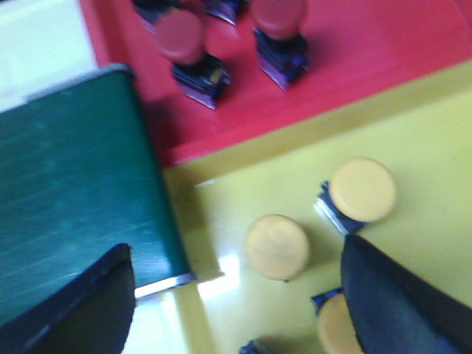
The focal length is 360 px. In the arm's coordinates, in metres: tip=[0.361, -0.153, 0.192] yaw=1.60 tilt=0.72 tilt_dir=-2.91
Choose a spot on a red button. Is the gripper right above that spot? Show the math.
Red button: at (179, 29)
Spot straight below the gripper: (271, 280)
Gap right in the image ≈ -0.052 m
Gap up in the image ≈ 0.171 m
Image right, in the arm's axes = (cos(yaw), sin(yaw)) = (cos(1.60), sin(1.60)) = (-0.029, 1.000)
Image up, in the arm's axes = (-sin(yaw), cos(yaw)) = (-1.000, -0.029)
Move = gap right × image right + gap up × image up = -0.052 × (-0.029, 1.000) + 0.171 × (-1.000, -0.029) = (-0.169, -0.057) m
Goal = tip + move = (0.361, -0.153) + (-0.169, -0.057) = (0.192, -0.210) m
Distance to move = √((-0.169)² + (-0.057)²) = 0.178 m
Lined up (within 0.02 m)? 0.178 ≥ 0.02, so no
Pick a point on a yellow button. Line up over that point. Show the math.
Yellow button: at (363, 191)
Spot straight below the gripper: (271, 280)
Gap right in the image ≈ 0.058 m
Gap up in the image ≈ 0.049 m
Image right, in the arm's axes = (cos(yaw), sin(yaw)) = (cos(1.60), sin(1.60)) = (-0.029, 1.000)
Image up, in the arm's axes = (-sin(yaw), cos(yaw)) = (-1.000, -0.029)
Move = gap right × image right + gap up × image up = 0.058 × (-0.029, 1.000) + 0.049 × (-1.000, -0.029) = (-0.051, 0.057) m
Goal = tip + move = (0.361, -0.153) + (-0.051, 0.057) = (0.310, -0.096) m
Distance to move = √((-0.051)² + 0.057²) = 0.076 m
Already lined up (within 0.02 m)? 0.076 ≥ 0.02, so no
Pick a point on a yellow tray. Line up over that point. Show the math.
Yellow tray: at (414, 127)
Spot straight below the gripper: (271, 280)
Gap right in the image ≈ 0.119 m
Gap up in the image ≈ 0.121 m
Image right, in the arm's axes = (cos(yaw), sin(yaw)) = (cos(1.60), sin(1.60)) = (-0.029, 1.000)
Image up, in the arm's axes = (-sin(yaw), cos(yaw)) = (-1.000, -0.029)
Move = gap right × image right + gap up × image up = 0.119 × (-0.029, 1.000) + 0.121 × (-1.000, -0.029) = (-0.124, 0.115) m
Goal = tip + move = (0.361, -0.153) + (-0.124, 0.115) = (0.237, -0.038) m
Distance to move = √((-0.124)² + 0.115²) = 0.169 m
Already lined up (within 0.02 m)? 0.169 ≥ 0.02, so no
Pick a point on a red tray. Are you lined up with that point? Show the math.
Red tray: at (371, 46)
Spot straight below the gripper: (271, 280)
Gap right in the image ≈ 0.094 m
Gap up in the image ≈ 0.196 m
Image right, in the arm's axes = (cos(yaw), sin(yaw)) = (cos(1.60), sin(1.60)) = (-0.029, 1.000)
Image up, in the arm's axes = (-sin(yaw), cos(yaw)) = (-1.000, -0.029)
Move = gap right × image right + gap up × image up = 0.094 × (-0.029, 1.000) + 0.196 × (-1.000, -0.029) = (-0.199, 0.088) m
Goal = tip + move = (0.361, -0.153) + (-0.199, 0.088) = (0.162, -0.065) m
Distance to move = √((-0.199)² + 0.088²) = 0.218 m
Lined up (within 0.02 m)? 0.218 ≥ 0.02, so no
